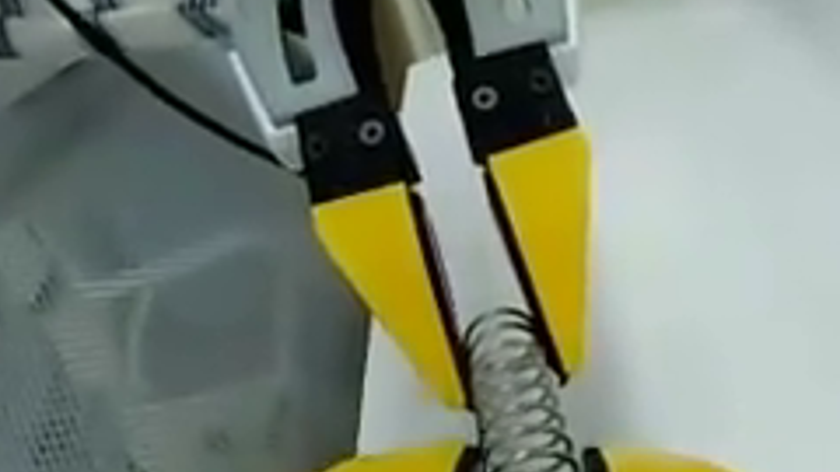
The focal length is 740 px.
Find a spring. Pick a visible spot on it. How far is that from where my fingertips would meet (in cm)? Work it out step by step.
Where the fingertips would meet: at (538, 466), depth: about 12.5 cm
Spring: at (523, 421), depth: about 12.3 cm
Ahead = object depth - fingertip depth = 12.3 - 12.5 = -0.2 cm
Right of the fingertips: about -0.3 cm
Down from the fingertips: about -1.1 cm
Straight-line distance = sqrt(ahead^2 + right^2 + down^2) = sqrt((-0.2)^2 + (-0.3)^2 + (-1.1)^2) = 1.2 cm
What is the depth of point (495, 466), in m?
0.12
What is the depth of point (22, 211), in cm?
24.7
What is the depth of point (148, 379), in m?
0.25
